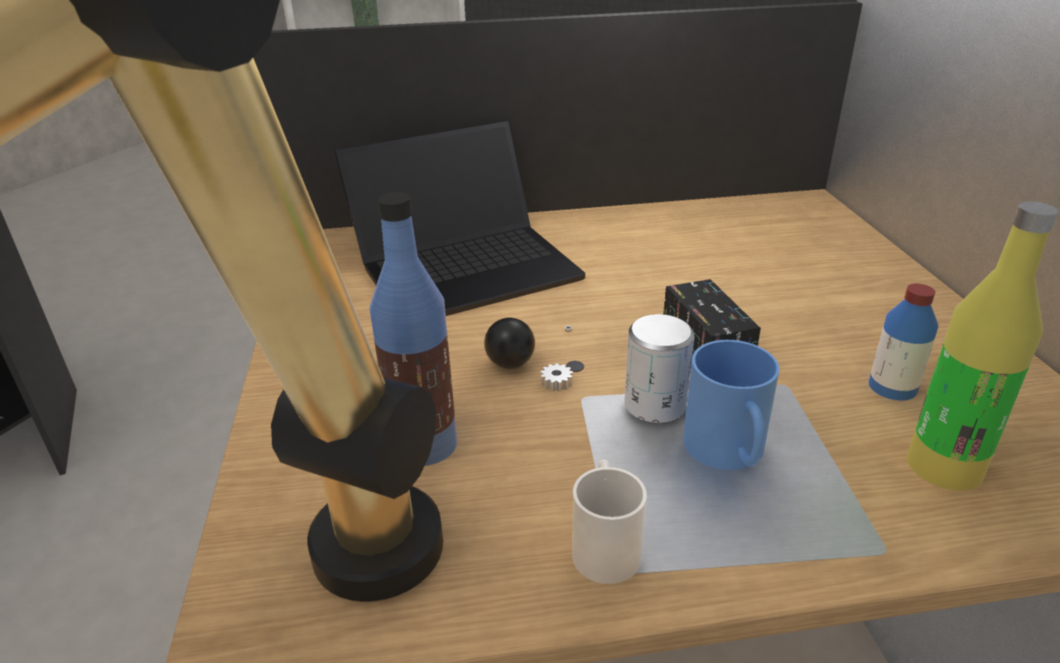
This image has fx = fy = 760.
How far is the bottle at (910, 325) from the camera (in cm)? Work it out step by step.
True span ≈ 14.5 cm
Endpoints: (890, 399), (922, 284)
Apparent span = √((922 - 890)² + (399 - 284)²) = 119 px
Depth = focal length × true span / apparent span = 760 × 14.5 / 119 = 92.6 cm
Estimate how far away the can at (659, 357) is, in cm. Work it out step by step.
True span ≈ 12.5 cm
Endpoints: (655, 423), (662, 315)
Apparent span = √((662 - 655)² + (423 - 315)²) = 108 px
Depth = focal length × true span / apparent span = 760 × 12.5 / 108 = 88.0 cm
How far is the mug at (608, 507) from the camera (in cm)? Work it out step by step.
True span ≈ 10.5 cm
Endpoints: (607, 583), (610, 467)
Apparent span = √((610 - 607)² + (583 - 467)²) = 116 px
Depth = focal length × true span / apparent span = 760 × 10.5 / 116 = 68.8 cm
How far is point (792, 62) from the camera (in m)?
1.346
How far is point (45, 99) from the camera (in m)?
0.373
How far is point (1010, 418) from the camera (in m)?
0.893
